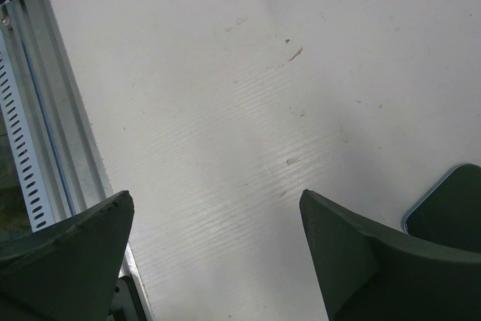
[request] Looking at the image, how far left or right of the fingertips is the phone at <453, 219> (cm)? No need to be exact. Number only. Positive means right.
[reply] +18
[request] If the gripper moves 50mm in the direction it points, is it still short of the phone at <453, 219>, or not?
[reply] no
